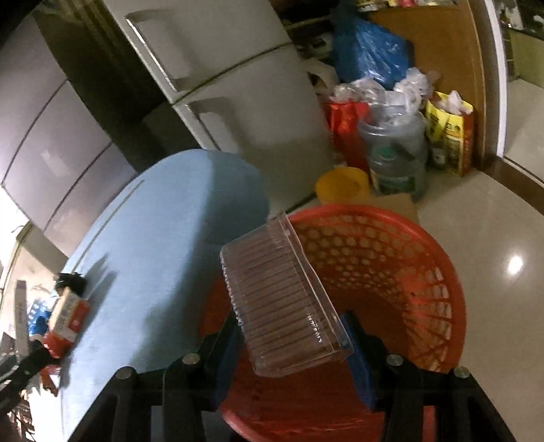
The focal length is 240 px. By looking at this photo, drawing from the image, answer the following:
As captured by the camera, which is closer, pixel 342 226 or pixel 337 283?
pixel 342 226

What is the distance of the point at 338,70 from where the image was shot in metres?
1.025

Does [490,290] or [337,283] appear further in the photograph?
[490,290]

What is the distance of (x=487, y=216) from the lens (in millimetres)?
653

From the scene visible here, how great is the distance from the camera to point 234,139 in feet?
2.853

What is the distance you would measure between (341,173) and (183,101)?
2.106 ft

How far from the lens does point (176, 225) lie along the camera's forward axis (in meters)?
0.291

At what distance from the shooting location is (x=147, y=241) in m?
0.309

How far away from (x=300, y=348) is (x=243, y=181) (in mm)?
290

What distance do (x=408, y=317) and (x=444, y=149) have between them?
3.080 ft

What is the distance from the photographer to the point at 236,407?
15.2 centimetres

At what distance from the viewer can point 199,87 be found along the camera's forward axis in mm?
726

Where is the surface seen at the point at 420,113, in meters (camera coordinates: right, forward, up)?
(0.541, 0.699, 0.428)

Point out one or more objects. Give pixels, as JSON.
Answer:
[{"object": "clear tray", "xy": [282, 296]}]

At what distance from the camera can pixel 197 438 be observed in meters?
0.038

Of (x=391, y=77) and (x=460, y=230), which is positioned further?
(x=391, y=77)

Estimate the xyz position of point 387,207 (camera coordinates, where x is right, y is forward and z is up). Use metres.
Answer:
(0.201, 0.382, 0.028)

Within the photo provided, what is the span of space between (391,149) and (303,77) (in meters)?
0.444
